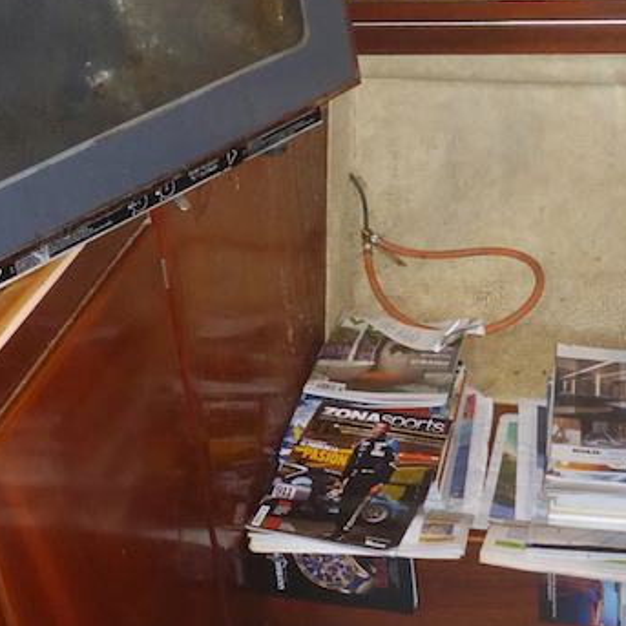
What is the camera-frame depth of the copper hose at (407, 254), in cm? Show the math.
Edge pixels: (350, 183), (545, 274)
True size across the line of sight ≈ 35.4 cm
Size in pixels = √((545 - 350)² + (274 - 183)²) = 215 px
Focal length ≈ 1180 px
Distance from the camera = focal length × true size / size in pixels = 1180 × 35.4 / 215 = 194.3 cm
